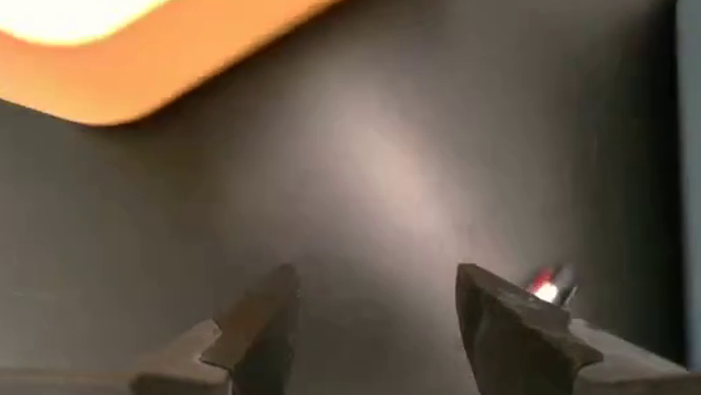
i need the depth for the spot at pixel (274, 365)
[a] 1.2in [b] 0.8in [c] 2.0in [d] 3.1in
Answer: [d]
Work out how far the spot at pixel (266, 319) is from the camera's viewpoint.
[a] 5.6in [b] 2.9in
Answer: [b]
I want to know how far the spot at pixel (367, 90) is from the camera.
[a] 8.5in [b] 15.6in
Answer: [a]
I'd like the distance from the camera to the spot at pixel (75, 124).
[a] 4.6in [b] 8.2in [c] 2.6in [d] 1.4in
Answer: [b]
